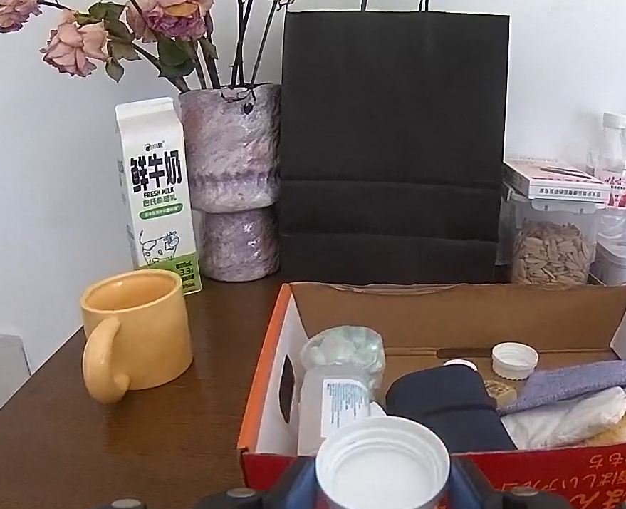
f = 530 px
What's the distance to pixel column 607, row 30 from the camera position?
A. 59.4 centimetres B. 30.3 centimetres
A
Distance of pixel column 607, row 30 relative to pixel column 471, row 85?
A. 25.0 centimetres B. 40.9 centimetres
A
What's the depth to pixel column 376, row 218?
A. 31.0 centimetres B. 61.7 centimetres
B
What's the 3D distance pixel column 435, row 141 to pixel column 174, row 28?
A. 64.3 centimetres B. 133.3 centimetres C. 31.0 centimetres
C
